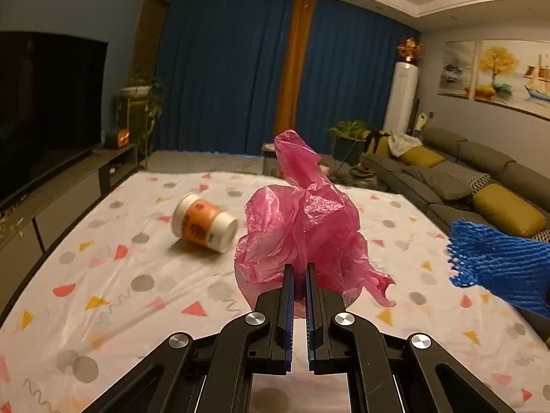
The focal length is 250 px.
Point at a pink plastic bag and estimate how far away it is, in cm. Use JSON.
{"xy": [301, 223], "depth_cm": 12.4}
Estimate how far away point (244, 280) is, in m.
0.133
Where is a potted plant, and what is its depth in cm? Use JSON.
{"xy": [350, 133], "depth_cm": 149.3}
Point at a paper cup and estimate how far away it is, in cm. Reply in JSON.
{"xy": [198, 221], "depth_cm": 31.8}
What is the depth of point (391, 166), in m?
2.316
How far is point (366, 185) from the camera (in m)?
1.071
